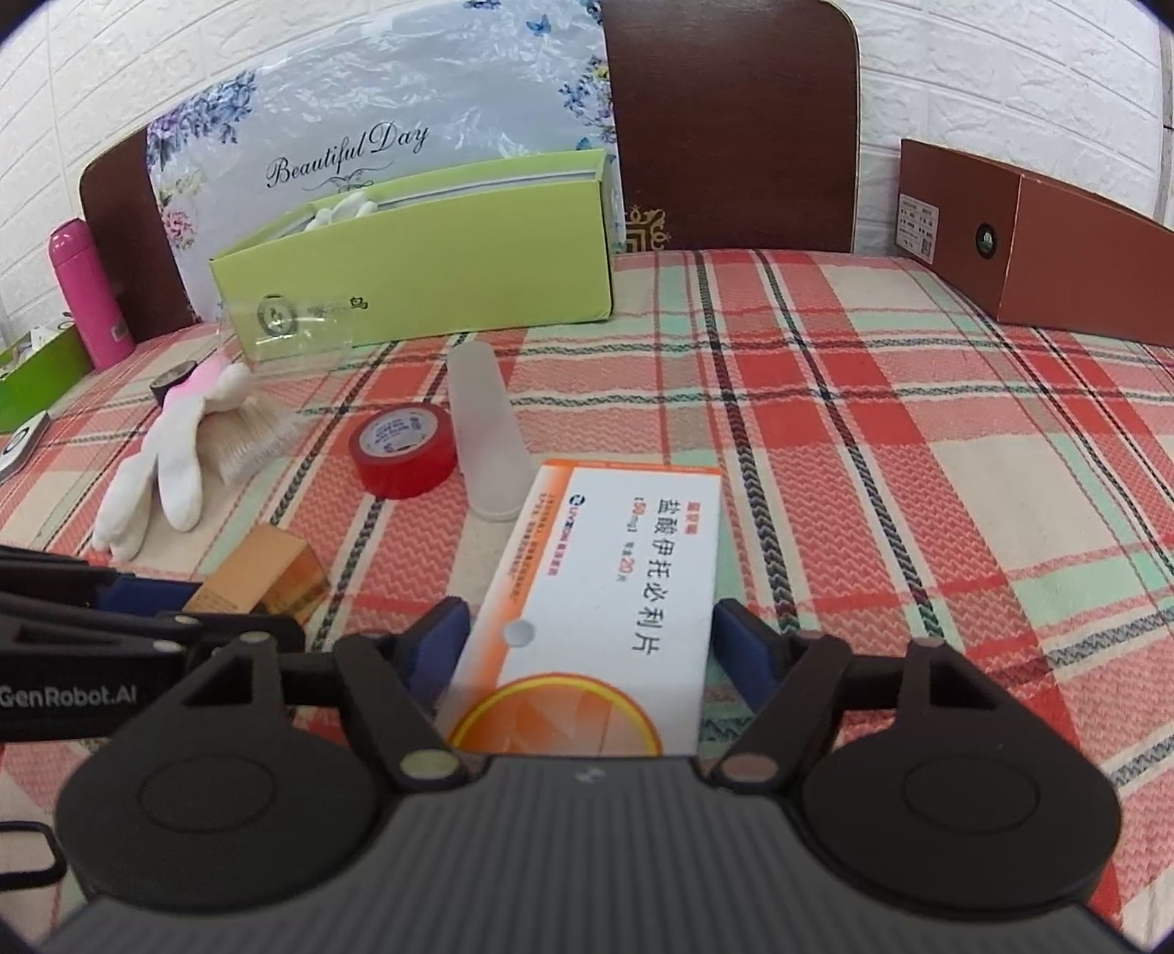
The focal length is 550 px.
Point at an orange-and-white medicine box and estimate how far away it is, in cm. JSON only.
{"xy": [585, 654], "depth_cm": 12.3}
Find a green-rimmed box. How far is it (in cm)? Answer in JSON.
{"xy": [499, 243], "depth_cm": 29.3}
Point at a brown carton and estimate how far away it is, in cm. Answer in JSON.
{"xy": [275, 574], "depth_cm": 15.9}
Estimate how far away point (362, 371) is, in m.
0.312
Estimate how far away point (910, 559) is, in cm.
17.3
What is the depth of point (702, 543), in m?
0.145
